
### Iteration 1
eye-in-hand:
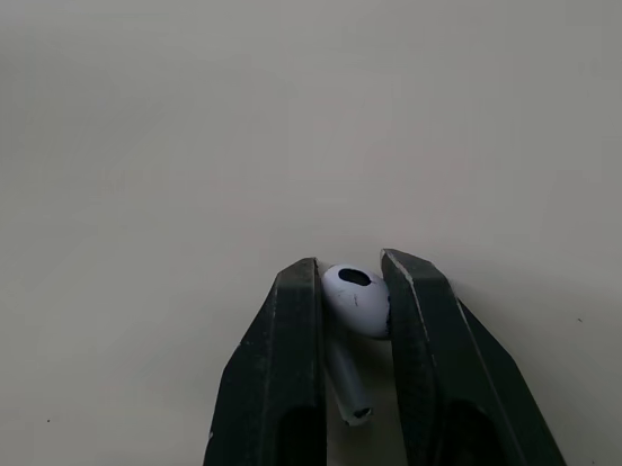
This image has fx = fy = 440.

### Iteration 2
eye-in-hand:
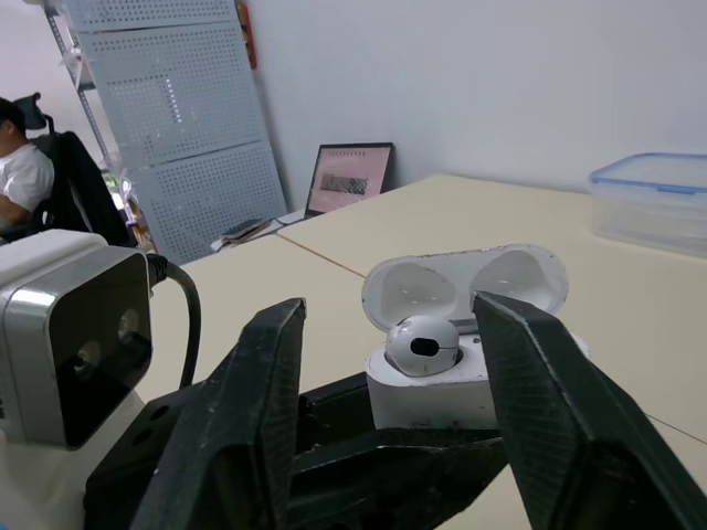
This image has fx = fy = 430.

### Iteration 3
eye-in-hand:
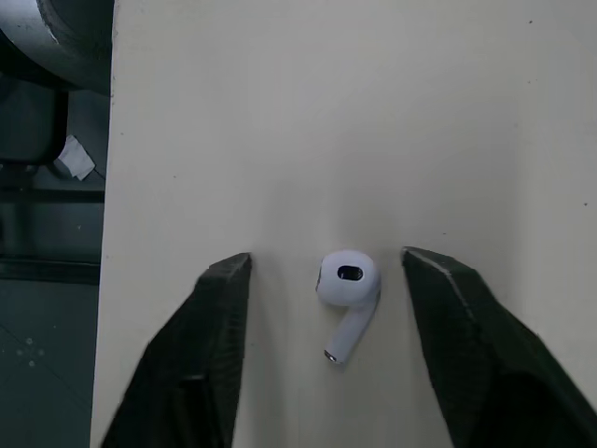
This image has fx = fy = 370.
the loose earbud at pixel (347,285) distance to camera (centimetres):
9.6
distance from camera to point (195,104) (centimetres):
10.9
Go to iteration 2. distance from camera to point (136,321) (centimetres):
11.7
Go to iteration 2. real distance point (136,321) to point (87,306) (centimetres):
2.3
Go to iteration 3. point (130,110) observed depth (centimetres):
11.2
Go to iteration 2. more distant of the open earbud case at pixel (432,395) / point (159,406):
point (159,406)
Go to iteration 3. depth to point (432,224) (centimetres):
10.3
